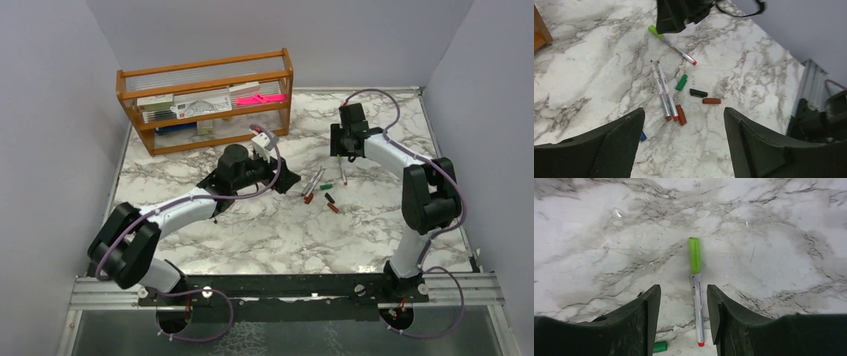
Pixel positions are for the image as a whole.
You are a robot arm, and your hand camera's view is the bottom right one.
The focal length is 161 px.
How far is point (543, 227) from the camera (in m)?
0.187
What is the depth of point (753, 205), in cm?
18.0
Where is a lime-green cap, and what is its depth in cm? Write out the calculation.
Position in the image: (695, 255)
Opposite edges: (693, 237), (696, 273)
Size in pixels = sqrt((696 - 693)^2 + (273 - 237)^2) = 36 px
Real size ≈ 4.2 cm
Distance = focal length * real size / size in pixels = 161 * 4.2 / 36 = 18.8 cm
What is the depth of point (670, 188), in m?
0.177
